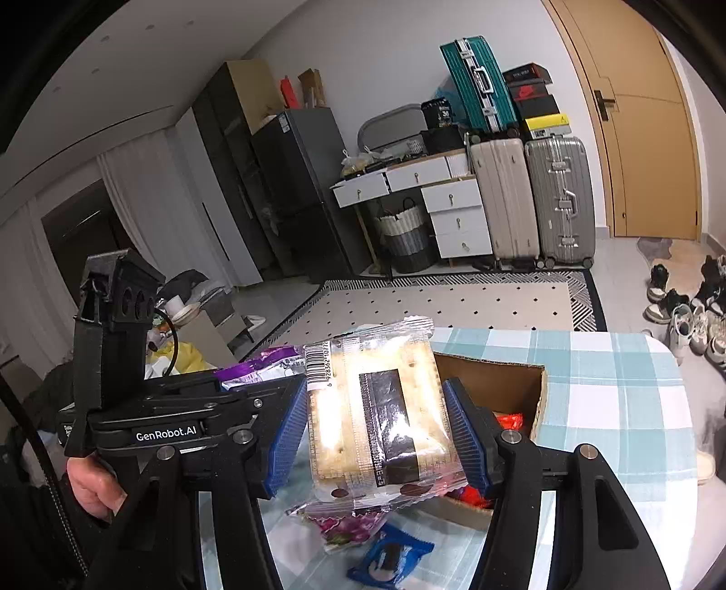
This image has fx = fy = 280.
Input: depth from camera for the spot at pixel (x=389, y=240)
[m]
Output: 2.241 m
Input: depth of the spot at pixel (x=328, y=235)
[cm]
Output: 232.2 cm
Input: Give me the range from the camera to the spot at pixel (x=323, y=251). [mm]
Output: 2483 mm
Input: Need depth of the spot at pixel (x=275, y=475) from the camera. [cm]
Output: 6.6 cm
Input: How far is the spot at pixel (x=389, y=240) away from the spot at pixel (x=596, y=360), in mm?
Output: 2010 mm
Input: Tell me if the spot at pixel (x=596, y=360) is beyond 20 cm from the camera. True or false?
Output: true
